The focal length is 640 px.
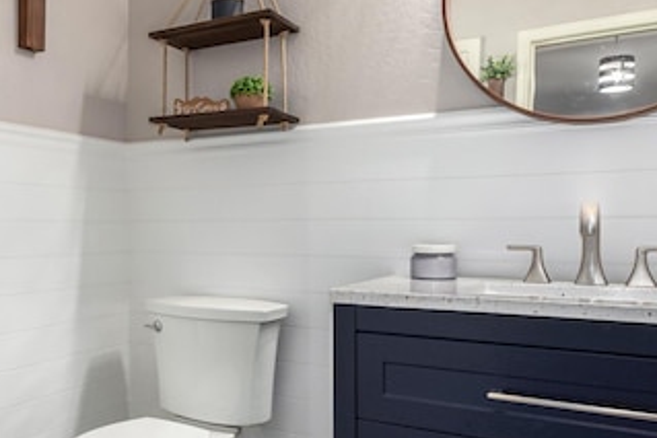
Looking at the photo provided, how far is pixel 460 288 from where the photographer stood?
1578 millimetres

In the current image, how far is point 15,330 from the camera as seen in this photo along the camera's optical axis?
178cm

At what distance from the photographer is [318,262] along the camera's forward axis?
79.9 inches

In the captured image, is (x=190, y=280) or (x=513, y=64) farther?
(x=190, y=280)

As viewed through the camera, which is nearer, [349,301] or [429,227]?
[349,301]

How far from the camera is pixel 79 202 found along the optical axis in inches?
81.3

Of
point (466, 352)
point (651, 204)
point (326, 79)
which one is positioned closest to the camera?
point (466, 352)

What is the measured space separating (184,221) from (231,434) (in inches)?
30.3

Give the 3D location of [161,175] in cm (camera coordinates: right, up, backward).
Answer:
(-61, 16, -226)

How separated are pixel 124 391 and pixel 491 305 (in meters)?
1.49

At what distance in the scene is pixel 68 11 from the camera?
2054mm

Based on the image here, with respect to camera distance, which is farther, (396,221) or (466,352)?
(396,221)

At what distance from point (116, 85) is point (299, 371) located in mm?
1225

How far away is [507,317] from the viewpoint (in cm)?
134

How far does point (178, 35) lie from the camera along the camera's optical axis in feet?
6.87

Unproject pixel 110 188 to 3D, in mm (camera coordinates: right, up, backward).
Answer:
(-791, 114, -2217)

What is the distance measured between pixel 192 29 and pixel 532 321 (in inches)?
53.5

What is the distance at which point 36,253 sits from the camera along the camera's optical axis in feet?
6.16

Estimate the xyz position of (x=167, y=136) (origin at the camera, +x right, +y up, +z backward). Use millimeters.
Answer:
(-582, 297, -2252)

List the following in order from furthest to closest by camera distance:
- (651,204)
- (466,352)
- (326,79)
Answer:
(326,79)
(651,204)
(466,352)

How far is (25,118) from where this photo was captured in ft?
6.10

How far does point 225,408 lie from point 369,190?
787 mm

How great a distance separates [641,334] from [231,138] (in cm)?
134
